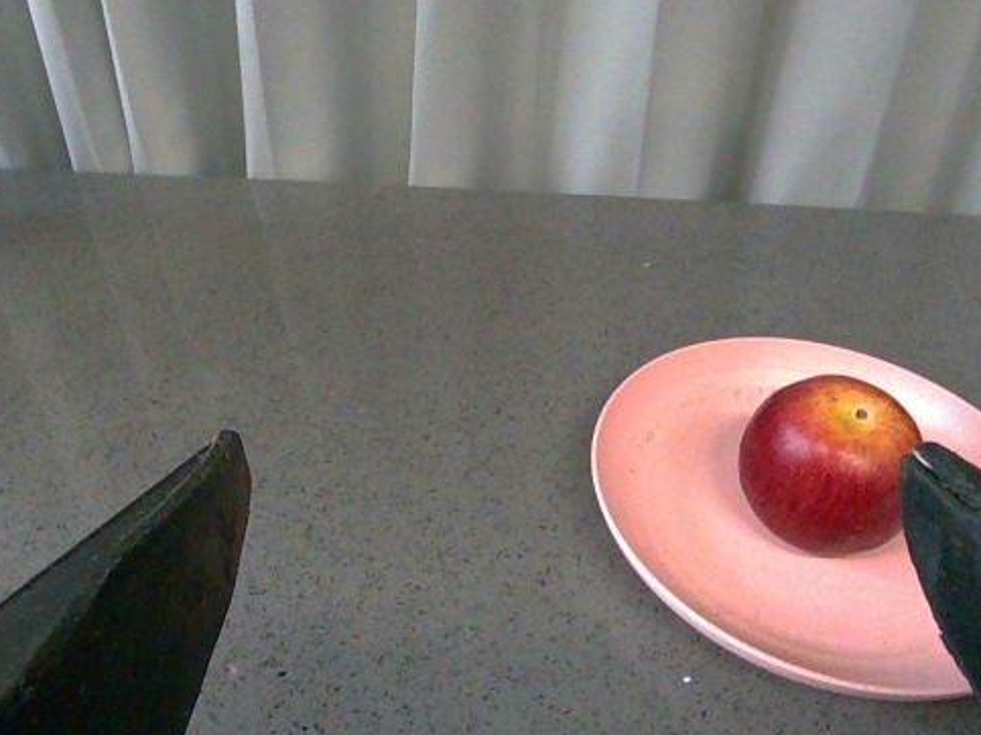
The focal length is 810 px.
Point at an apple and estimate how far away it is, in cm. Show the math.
Pixel: (825, 445)
Endpoints: (805, 549), (846, 375)
Span in the image = √((846 − 805)² + (549 − 375)²) = 179 px
Actual span ≈ 8.2 cm
Depth = focal length × actual span / span in the image = 810 × 8.2 / 179 = 37.1 cm
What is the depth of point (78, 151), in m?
0.767
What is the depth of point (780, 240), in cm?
66.9
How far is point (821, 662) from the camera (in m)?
0.332
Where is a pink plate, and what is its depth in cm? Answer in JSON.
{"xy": [717, 559], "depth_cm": 37.9}
